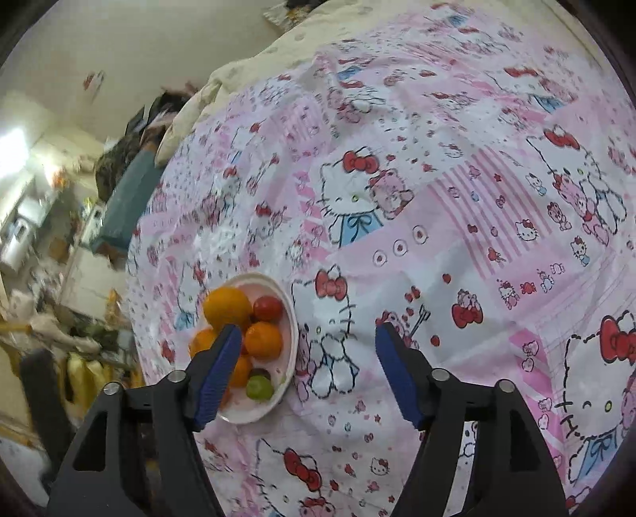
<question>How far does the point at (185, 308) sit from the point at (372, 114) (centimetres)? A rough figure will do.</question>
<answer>44 cm.</answer>
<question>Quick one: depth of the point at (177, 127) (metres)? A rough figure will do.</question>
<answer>0.70 m.</answer>
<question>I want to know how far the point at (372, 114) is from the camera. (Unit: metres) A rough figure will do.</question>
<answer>0.29 m.</answer>
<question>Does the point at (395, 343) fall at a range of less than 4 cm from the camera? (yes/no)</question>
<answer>No.</answer>
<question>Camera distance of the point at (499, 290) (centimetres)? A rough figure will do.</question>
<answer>15 cm.</answer>
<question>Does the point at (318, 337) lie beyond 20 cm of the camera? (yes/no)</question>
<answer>Yes.</answer>
